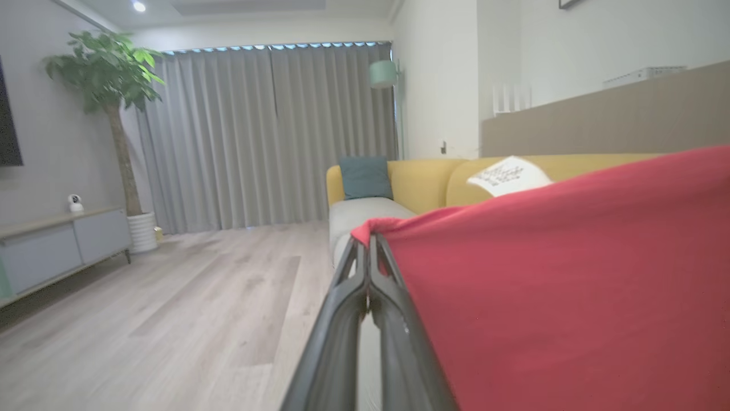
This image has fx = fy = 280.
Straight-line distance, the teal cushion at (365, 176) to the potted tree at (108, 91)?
Best guess: 2392 millimeters.

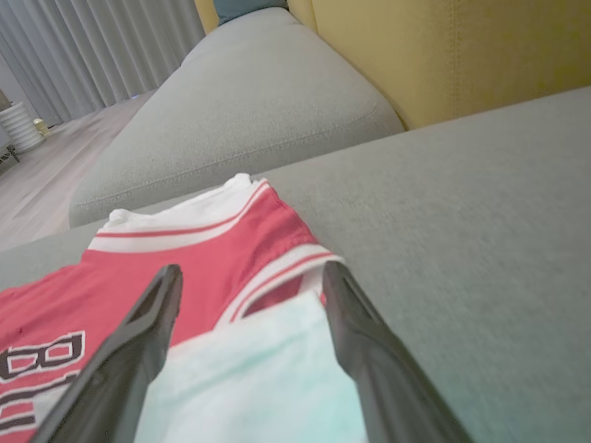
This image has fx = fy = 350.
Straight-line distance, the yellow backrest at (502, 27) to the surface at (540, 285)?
Best guess: 344 millimeters.

